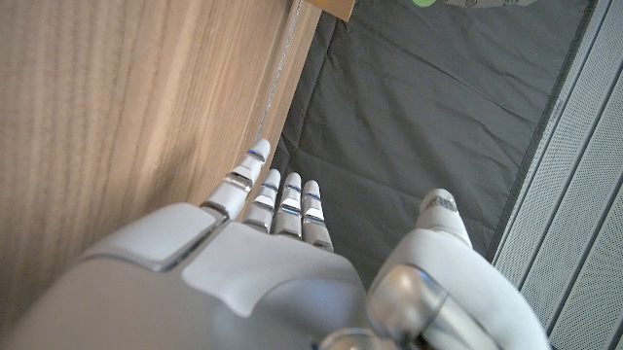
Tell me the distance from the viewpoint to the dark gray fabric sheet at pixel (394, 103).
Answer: roughly 68.6 cm
